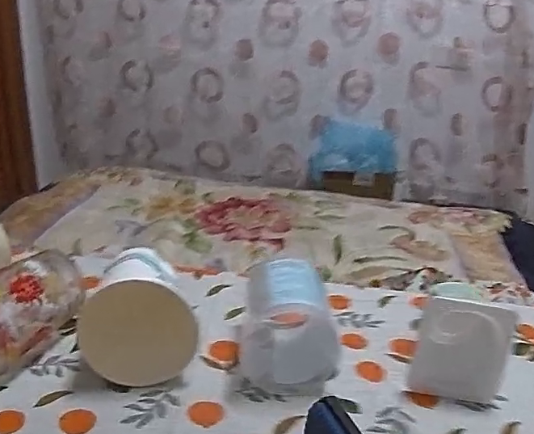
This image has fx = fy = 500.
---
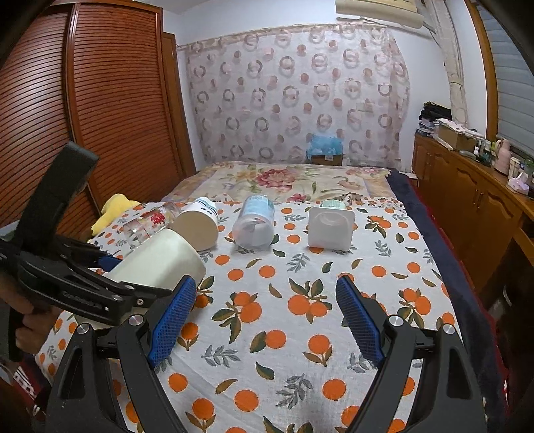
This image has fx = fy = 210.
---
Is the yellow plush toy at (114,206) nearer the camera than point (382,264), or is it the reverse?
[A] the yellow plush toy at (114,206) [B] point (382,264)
B
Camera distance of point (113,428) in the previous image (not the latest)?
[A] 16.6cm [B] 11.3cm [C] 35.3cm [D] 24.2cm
D
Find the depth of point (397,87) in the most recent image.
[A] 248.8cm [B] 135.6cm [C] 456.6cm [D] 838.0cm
B
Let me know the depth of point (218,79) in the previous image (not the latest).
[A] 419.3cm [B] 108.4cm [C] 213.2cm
C
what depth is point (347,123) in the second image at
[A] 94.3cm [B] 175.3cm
B
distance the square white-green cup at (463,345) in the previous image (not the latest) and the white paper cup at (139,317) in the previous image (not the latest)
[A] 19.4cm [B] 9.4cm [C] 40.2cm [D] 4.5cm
A
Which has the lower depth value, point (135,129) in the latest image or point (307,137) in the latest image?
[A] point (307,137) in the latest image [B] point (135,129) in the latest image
B
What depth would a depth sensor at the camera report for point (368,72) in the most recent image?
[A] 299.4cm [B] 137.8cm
B
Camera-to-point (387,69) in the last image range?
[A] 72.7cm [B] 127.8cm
B
